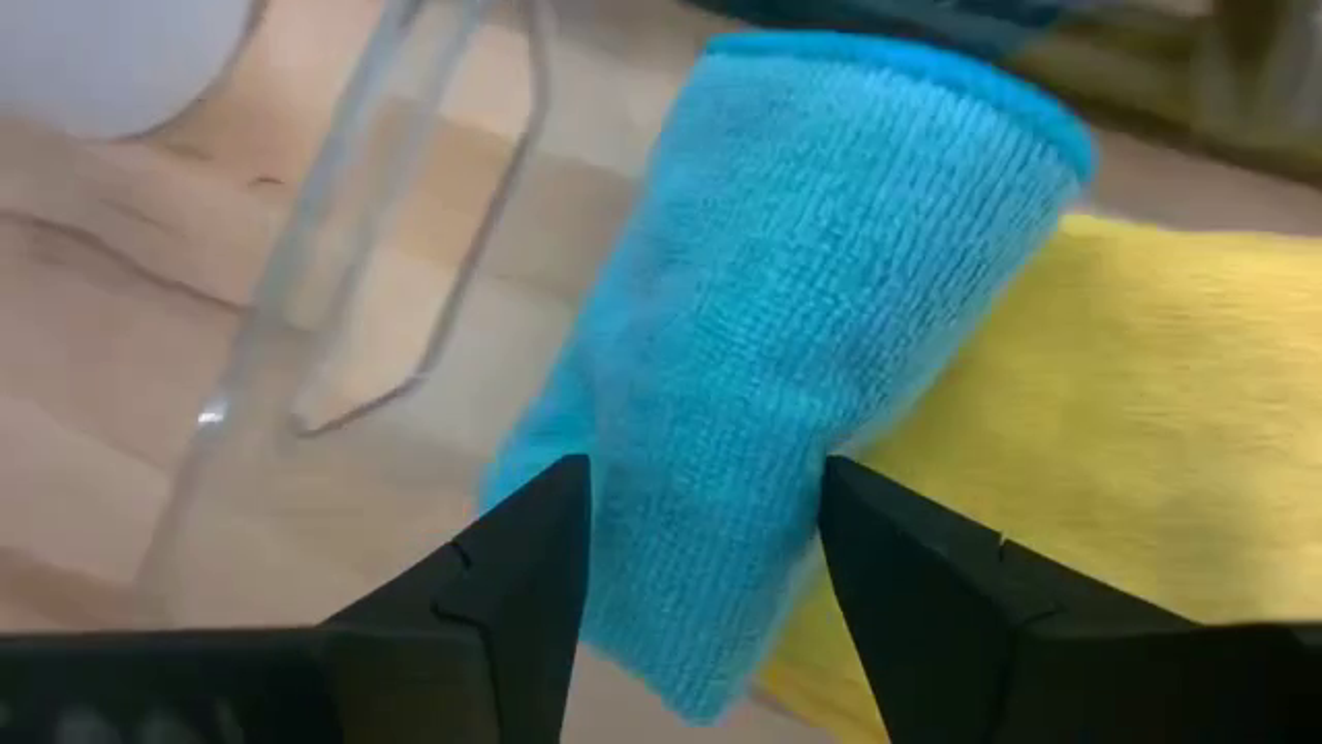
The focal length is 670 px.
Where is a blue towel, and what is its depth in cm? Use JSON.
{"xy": [870, 172], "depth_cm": 10.3}
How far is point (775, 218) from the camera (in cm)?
10.7
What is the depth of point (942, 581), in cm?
6.9
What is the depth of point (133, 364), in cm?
21.0
